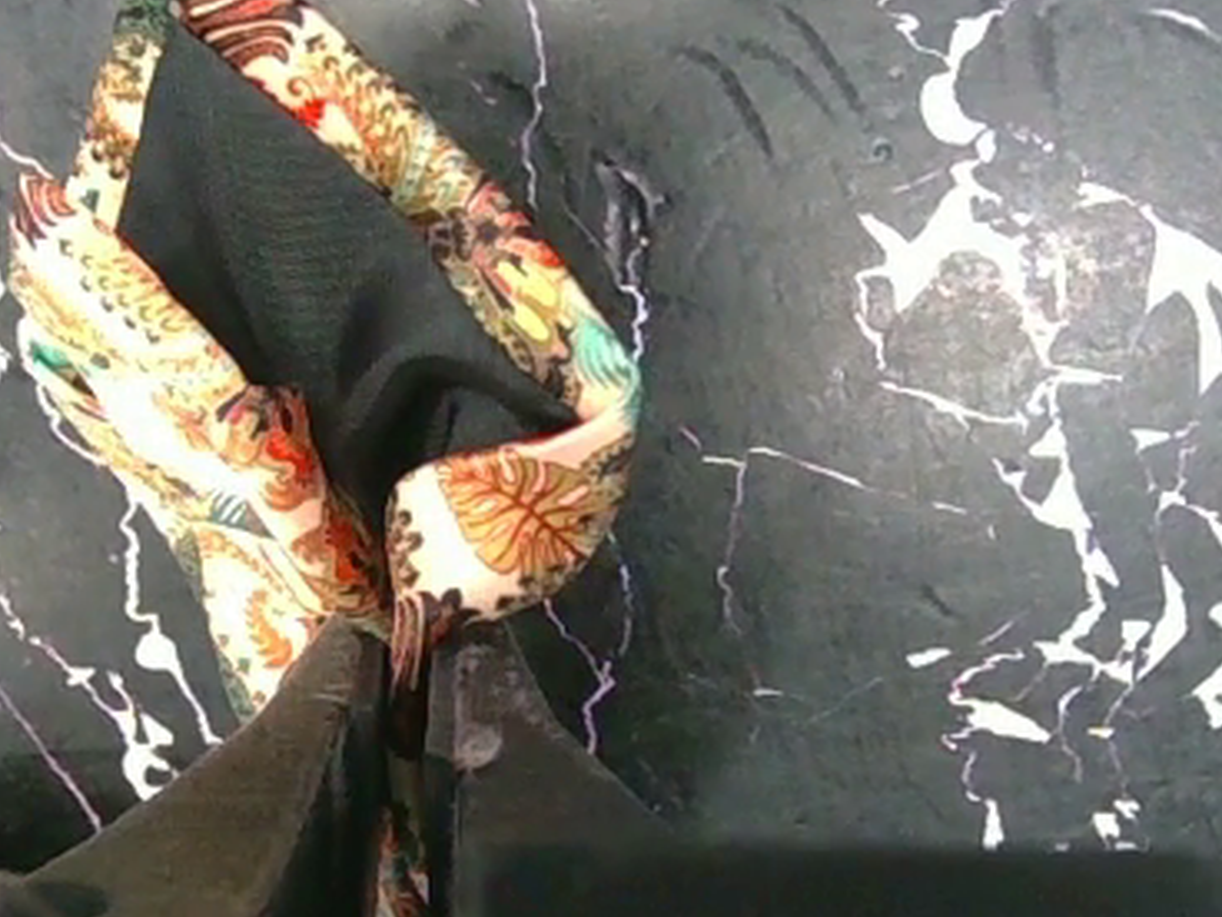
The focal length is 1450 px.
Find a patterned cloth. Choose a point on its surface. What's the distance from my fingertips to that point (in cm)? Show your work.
Where the fingertips would meet: pixel (411, 637), depth ≈ 14.9 cm
Patterned cloth: pixel (479, 543), depth ≈ 13.0 cm
Forward = object depth - fingertip depth = 13.0 - 14.9 = -1.9 cm
Right of the fingertips ≈ 0.7 cm
Down from the fingertips ≈ -1.1 cm
Straight-line distance = √(forward² + right² + down²) = √((-1.9)² + 0.7² + (-1.1)²) = 2.3 cm
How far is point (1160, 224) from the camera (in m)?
0.196
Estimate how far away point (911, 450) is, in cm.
21.2
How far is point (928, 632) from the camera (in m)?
0.221
